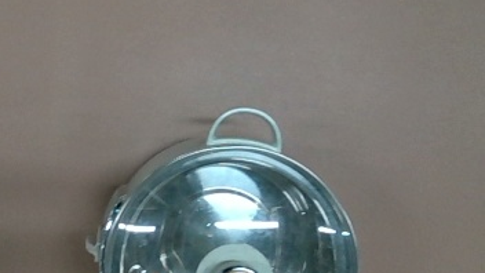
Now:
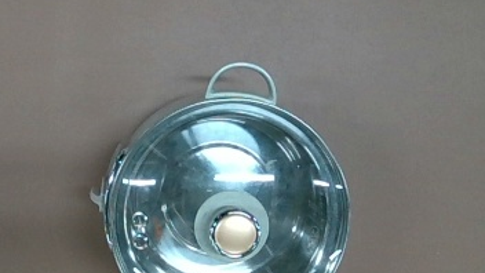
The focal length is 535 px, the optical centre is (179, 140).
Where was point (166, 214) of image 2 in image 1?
[165, 263]
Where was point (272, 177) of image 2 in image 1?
[276, 224]
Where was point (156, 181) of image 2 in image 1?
[155, 228]
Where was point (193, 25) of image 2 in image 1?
[194, 66]
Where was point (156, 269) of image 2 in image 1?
out of view
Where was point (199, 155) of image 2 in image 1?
[200, 200]
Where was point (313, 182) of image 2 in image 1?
[319, 230]
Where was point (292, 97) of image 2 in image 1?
[297, 140]
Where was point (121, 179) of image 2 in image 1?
[119, 227]
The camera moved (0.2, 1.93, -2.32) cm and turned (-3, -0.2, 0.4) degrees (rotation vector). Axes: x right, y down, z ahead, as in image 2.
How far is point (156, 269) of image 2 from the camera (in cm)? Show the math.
Match in image 1: out of view, so can't triangulate
Estimated depth ≈ 57.0 cm
